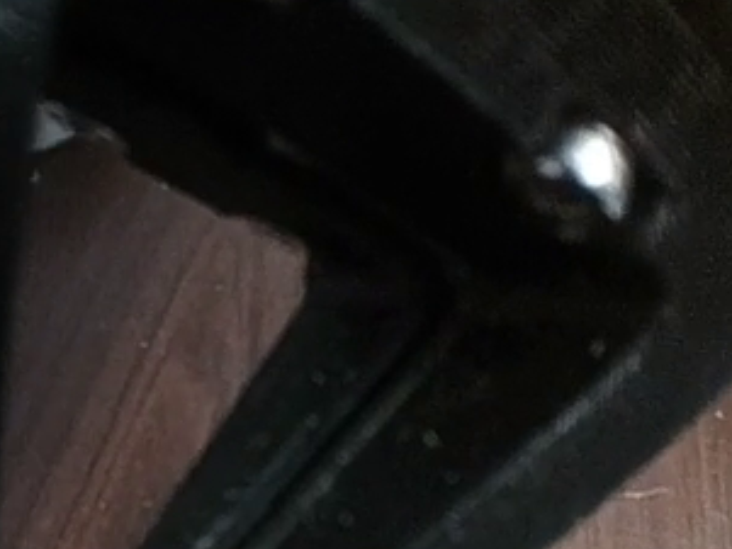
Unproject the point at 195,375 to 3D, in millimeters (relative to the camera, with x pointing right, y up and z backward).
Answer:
(-54, -32, -254)

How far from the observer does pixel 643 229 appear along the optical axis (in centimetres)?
4.3

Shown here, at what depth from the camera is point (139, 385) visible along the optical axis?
248 millimetres

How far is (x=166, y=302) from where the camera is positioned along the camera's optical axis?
276 mm

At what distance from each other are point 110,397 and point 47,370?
0.025 m

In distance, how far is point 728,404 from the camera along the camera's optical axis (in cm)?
27.7

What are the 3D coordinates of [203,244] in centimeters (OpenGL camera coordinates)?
(-6.0, 1.2, -30.0)

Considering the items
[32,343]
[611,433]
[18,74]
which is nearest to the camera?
[18,74]

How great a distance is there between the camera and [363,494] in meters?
0.050

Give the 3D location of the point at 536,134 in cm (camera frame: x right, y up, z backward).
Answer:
(0.8, 0.7, -3.8)

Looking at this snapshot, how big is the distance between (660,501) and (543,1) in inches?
9.28

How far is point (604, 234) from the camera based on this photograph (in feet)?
0.139

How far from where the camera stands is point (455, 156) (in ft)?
0.133

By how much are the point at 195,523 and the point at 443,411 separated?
20 millimetres

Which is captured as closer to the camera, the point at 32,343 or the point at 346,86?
the point at 346,86

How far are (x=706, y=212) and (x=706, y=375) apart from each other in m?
0.011

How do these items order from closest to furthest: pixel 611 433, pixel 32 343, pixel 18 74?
1. pixel 18 74
2. pixel 611 433
3. pixel 32 343

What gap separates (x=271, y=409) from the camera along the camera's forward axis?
0.199 feet

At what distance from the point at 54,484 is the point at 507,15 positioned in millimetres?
216

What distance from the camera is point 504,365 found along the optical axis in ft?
0.168

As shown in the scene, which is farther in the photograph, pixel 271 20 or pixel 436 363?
pixel 436 363
